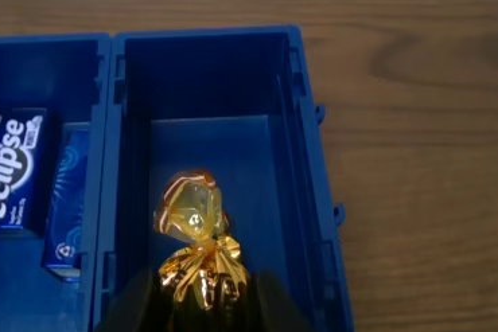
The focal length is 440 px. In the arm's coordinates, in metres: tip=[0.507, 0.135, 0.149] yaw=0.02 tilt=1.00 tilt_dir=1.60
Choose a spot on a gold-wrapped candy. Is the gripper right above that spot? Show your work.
Gold-wrapped candy: pixel (199, 261)
Going straight down, the gripper lands at: (215, 272)
Offset right in the image ≈ -0.004 m
Offset up in the image ≈ 0.001 m
Image right, in the arm's axes = (cos(yaw), sin(yaw)) = (cos(0.02), sin(0.02)) = (1.000, 0.020)
Image up, in the arm's axes = (-sin(yaw), cos(yaw)) = (-0.020, 1.000)
Move = offset right * image right + offset up * image up = -0.004 * (1.000, 0.020) + 0.001 * (-0.020, 1.000) = (-0.004, 0.001) m
Target = tip + move = (0.507, 0.135) + (-0.004, 0.001) = (0.503, 0.136) m
Distance to move = sqrt((-0.004)^2 + 0.001^2) = 0.004 m
Lined up (within 0.02 m)? 0.004 < 0.02, so yes
